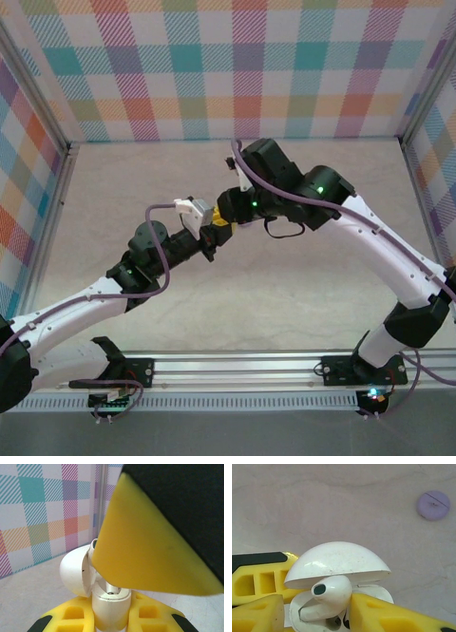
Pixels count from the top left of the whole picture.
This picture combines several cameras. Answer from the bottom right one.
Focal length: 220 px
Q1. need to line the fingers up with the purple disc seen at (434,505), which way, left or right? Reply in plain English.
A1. Relative to the gripper, the purple disc seen at (434,505) is on the right.

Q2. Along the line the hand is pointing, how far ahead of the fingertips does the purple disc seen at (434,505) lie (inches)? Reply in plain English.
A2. Moving straight along its axis, the tool tip reaches the level of the purple disc seen at (434,505) after 10.8 in.

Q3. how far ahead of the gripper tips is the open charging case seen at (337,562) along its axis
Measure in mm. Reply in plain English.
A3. To be level with the open charging case seen at (337,562), the gripper must still advance 8 mm.

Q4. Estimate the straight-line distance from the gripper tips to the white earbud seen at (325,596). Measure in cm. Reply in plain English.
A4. The Euclidean distance from the gripper fingertips to the white earbud seen at (325,596) is 0.9 cm.

